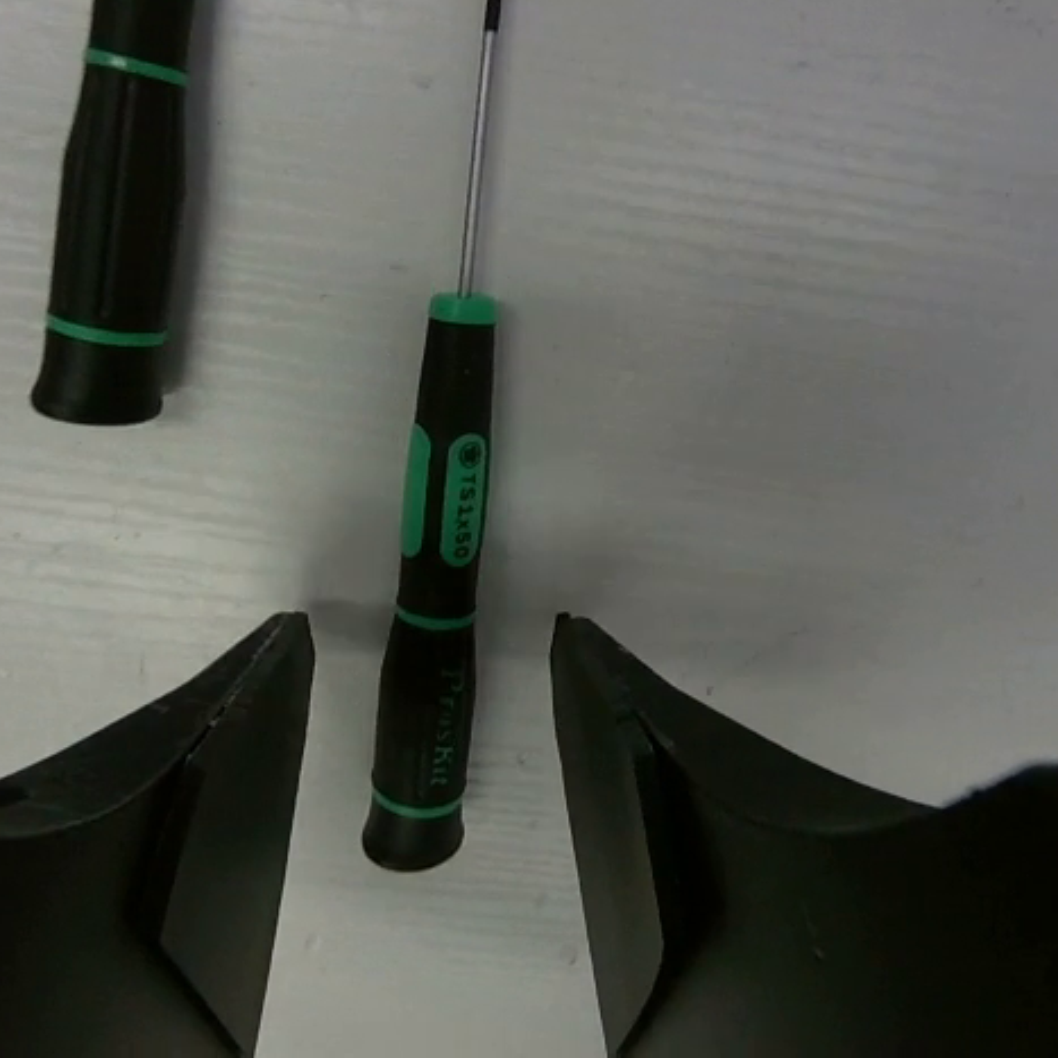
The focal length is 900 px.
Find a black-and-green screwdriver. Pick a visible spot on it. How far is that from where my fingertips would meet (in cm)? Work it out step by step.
Where the fingertips would meet: pixel (427, 636), depth ≈ 14.9 cm
Black-and-green screwdriver: pixel (427, 678), depth ≈ 14.3 cm
Forward = object depth − fingertip depth = 14.3 − 14.9 = -0.6 cm
Right of the fingertips ≈ 0.0 cm
Down from the fingertips ≈ 0.6 cm
Straight-line distance = √(forward² + right² + down²) = √((-0.6)² + 0.0² + 0.6²) = 0.8 cm
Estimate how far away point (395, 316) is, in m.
0.135
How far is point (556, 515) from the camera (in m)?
0.146
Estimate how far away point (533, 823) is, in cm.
17.0
